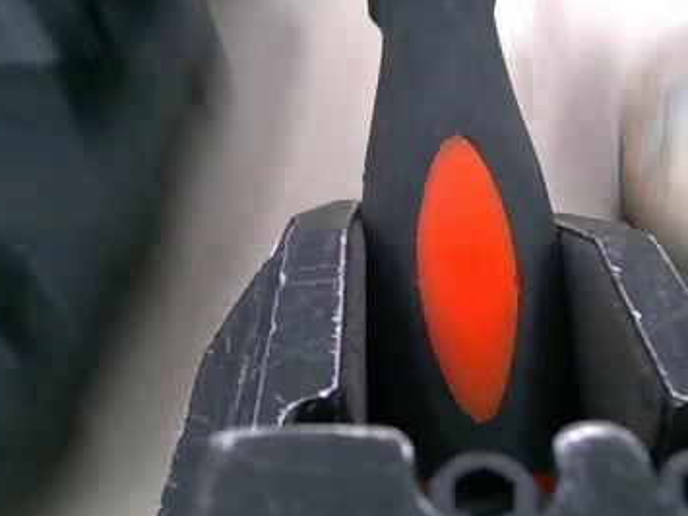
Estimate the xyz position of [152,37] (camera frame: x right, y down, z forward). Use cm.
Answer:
(-3.6, -4.2, 14.9)

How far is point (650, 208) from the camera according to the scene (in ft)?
0.43

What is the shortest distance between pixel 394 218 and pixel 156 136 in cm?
7.7

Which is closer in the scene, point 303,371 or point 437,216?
point 303,371

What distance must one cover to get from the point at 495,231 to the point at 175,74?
0.301ft

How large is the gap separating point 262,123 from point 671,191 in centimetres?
8.1

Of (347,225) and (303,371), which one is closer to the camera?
(303,371)

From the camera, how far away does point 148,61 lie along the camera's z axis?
5.80 inches

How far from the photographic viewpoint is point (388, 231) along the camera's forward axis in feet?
0.27

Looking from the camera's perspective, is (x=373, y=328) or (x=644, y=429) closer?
(x=644, y=429)

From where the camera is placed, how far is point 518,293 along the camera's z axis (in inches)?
3.11

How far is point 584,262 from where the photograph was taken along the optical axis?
3.07 inches

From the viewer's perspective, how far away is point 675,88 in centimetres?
13.8

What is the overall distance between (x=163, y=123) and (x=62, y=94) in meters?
0.02

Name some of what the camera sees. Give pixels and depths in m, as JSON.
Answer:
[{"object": "black-and-orange screwdriver", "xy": [458, 216], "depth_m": 0.081}]

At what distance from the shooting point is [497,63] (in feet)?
0.29

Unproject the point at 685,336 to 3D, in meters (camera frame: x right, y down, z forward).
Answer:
(0.028, 0.006, 0.062)

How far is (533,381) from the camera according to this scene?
0.08m
